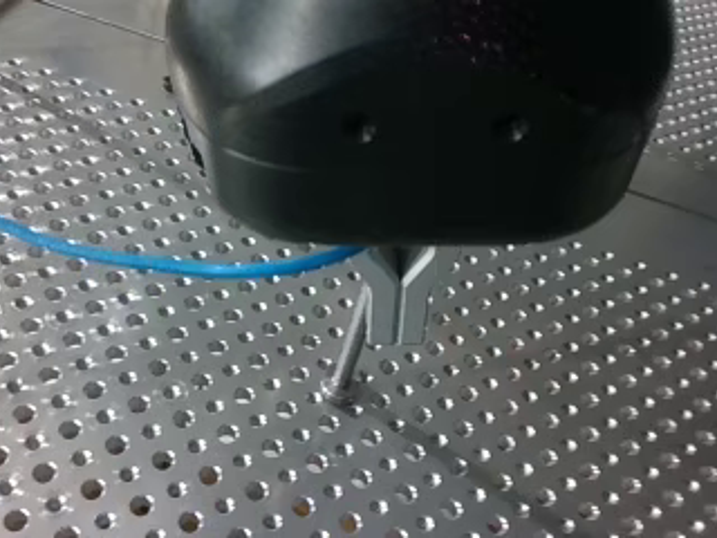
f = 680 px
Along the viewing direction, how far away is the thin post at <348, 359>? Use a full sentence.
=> The thin post at <348, 359> appears at a camera distance of 11.5in.
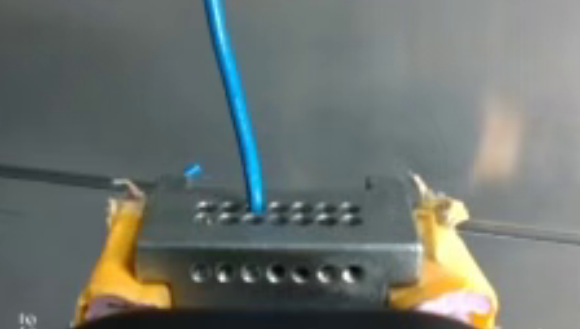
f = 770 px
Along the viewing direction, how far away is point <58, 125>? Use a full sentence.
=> Point <58, 125> appears at a camera distance of 9.9in.
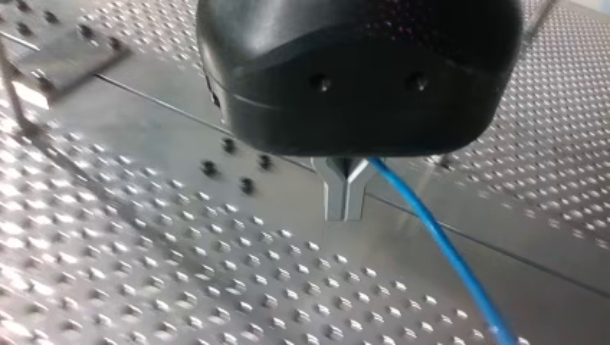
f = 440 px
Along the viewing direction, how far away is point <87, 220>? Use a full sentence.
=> Point <87, 220> appears at a camera distance of 10.3in.
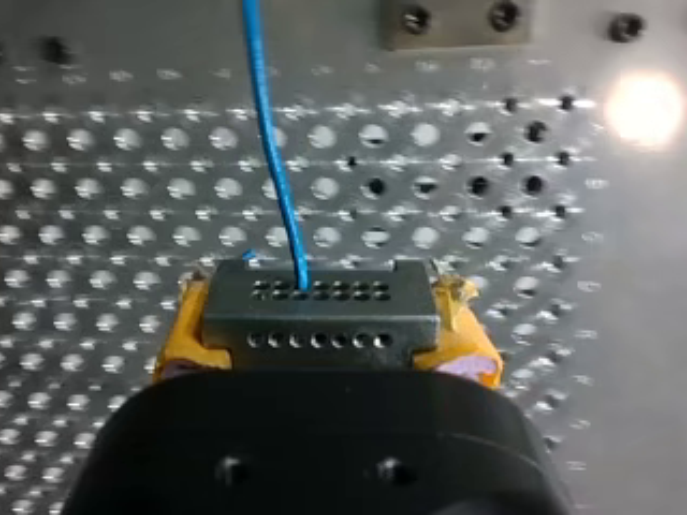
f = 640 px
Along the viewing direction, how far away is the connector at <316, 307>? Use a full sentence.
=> The connector at <316, 307> appears at a camera distance of 4.6in.
